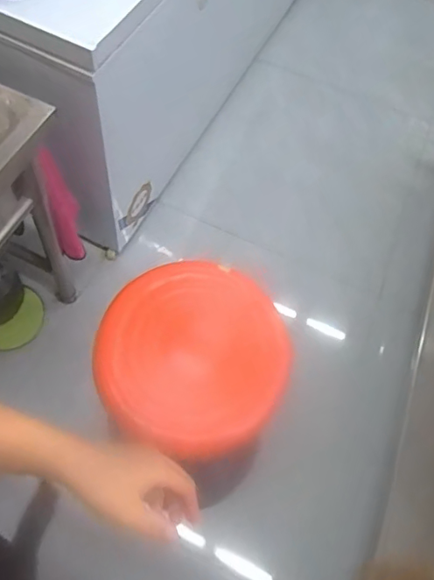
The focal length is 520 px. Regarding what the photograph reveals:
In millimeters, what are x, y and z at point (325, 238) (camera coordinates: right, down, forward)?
(364, -178, 1754)

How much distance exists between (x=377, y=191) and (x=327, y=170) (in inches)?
7.65

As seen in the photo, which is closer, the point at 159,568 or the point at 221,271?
the point at 221,271

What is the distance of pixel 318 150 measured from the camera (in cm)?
193.8

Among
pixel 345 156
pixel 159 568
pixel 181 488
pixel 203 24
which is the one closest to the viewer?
pixel 181 488

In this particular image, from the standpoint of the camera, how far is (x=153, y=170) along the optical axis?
1536 millimetres

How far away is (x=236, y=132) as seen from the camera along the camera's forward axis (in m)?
1.84

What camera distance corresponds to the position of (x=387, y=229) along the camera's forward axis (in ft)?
5.87

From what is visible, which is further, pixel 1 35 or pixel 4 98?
pixel 1 35

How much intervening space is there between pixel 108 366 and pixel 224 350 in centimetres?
19.2

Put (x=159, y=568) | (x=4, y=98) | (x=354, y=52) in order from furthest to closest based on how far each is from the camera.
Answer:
(x=354, y=52), (x=159, y=568), (x=4, y=98)

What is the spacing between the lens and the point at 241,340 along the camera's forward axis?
2.997 ft

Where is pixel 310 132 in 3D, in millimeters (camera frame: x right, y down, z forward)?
(364, -612, 1955)

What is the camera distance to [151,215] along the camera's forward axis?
63.28 inches

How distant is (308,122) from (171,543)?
57.78 inches

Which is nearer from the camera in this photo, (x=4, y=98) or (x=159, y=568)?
(x=4, y=98)

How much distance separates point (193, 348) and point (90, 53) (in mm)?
537

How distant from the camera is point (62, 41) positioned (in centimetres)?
85.0

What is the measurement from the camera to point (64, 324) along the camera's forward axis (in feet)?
5.05

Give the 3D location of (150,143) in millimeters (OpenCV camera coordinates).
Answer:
(-189, -418, 1436)

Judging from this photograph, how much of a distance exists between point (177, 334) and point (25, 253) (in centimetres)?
61.9

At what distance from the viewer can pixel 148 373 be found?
890 mm

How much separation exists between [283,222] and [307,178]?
24.2 cm
